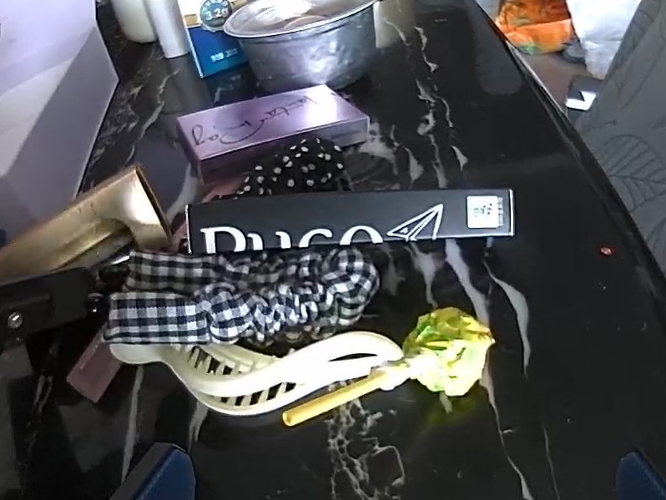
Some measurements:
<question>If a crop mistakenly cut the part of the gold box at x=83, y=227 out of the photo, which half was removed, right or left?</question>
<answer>Left</answer>
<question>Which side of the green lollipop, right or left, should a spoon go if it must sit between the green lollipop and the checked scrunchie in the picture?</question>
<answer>Left</answer>
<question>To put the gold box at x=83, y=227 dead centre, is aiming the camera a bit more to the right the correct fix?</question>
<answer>No</answer>
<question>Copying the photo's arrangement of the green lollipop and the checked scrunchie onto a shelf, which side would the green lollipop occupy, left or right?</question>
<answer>Right</answer>
